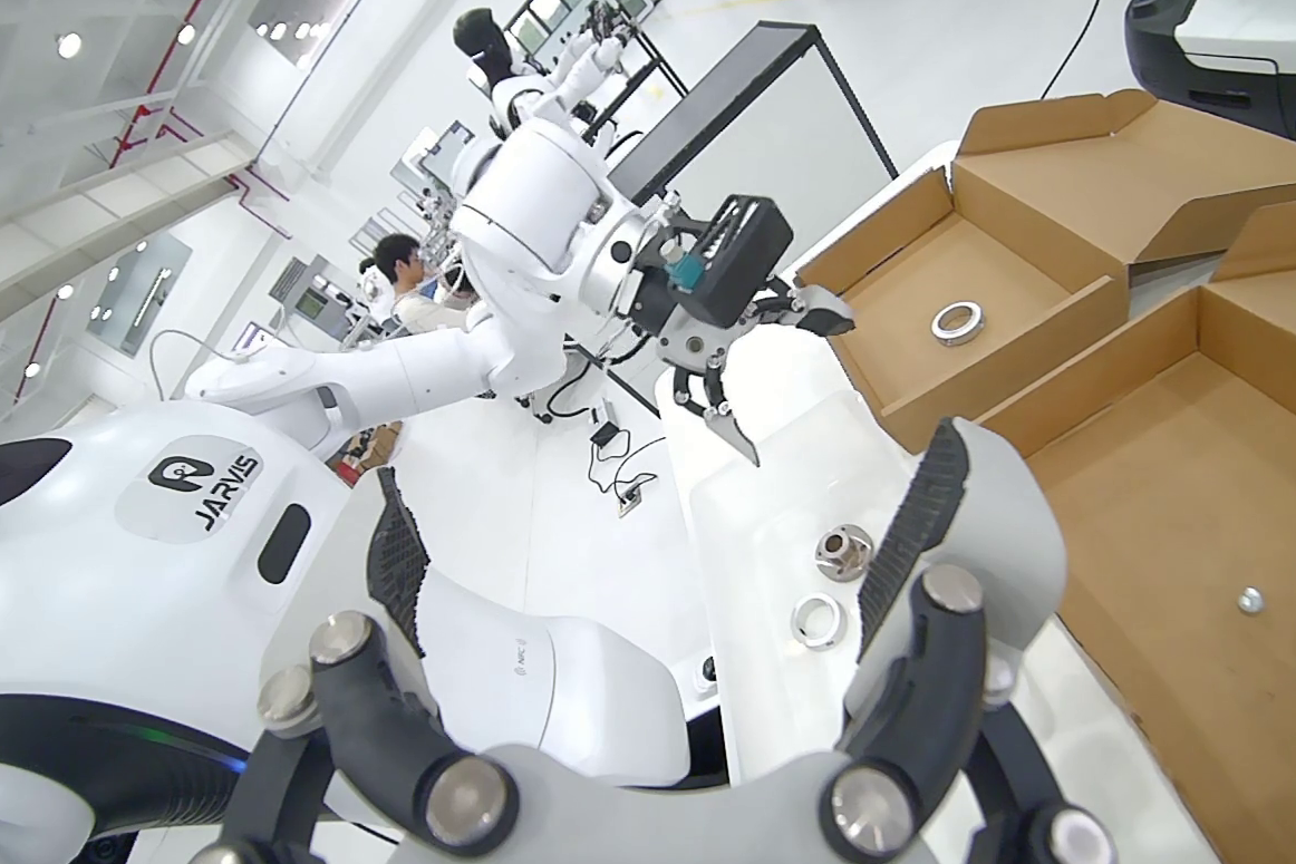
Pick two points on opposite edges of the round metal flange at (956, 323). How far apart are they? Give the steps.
Physical size ≈ 5.2 cm
Edge pixels: (934, 335), (982, 311)
Size in pixels = √((982 - 934)² + (335 - 311)²) = 54 px
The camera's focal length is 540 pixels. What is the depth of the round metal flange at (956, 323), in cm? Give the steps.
Depth = focal length · physical size / size in pixels = 540 · 5.2 / 54 = 52.0 cm
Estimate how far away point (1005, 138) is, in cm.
61.7
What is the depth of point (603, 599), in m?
2.089
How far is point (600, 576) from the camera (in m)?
2.179
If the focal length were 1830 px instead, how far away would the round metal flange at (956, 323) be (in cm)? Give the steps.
Depth = focal length · physical size / size in pixels = 1830 · 5.2 / 54 = 176.2 cm
